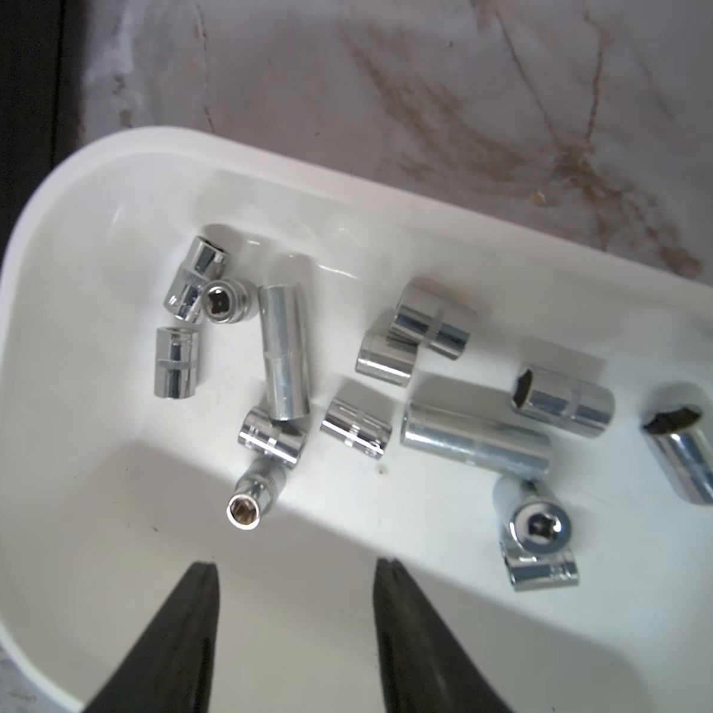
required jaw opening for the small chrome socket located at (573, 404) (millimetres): 16
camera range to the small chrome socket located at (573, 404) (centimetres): 13.1
